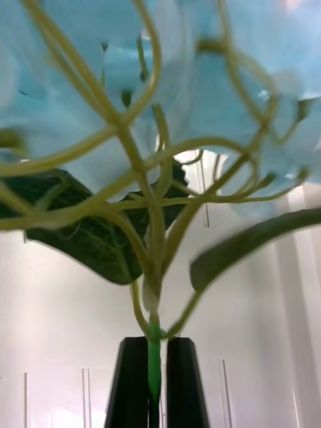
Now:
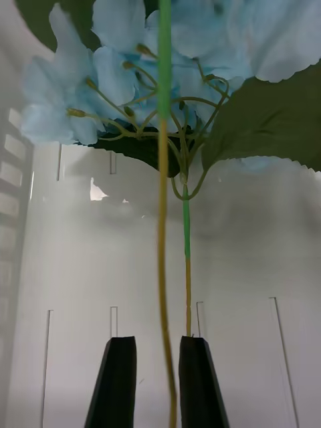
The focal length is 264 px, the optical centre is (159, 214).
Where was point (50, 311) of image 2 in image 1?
[26, 376]
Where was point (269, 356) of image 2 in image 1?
[213, 410]
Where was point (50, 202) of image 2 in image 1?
[18, 270]
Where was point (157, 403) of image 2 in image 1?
out of view
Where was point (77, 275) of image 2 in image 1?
[49, 343]
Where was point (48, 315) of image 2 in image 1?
[25, 379]
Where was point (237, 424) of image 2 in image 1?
out of view
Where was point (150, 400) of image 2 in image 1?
out of view
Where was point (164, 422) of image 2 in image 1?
out of view
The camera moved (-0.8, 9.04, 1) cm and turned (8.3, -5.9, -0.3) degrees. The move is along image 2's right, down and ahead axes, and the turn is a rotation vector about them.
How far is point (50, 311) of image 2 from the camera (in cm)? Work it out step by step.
Match in image 1: (26, 376)
Lens distortion: small
Corrected for the turn = (26, 376) rotated by (-8.3, 5.9, 0.3) degrees = (46, 424)
Disparity in y = 424 - 311 = 113 px
Pixels from centre = 424 - 214 = 210 px
Depth = (focal length * move down - pixels from centre * move ahead) / disparity = (264 * 9.04 - 210 * 1) / 113 = (2386.56 - 210) / 113 = 2176.56 / 113 = 19.3 cm
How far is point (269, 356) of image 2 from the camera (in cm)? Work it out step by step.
Match in image 1: (213, 410)
Lens distortion: too large to triangulate
Depth: about 16.0 cm
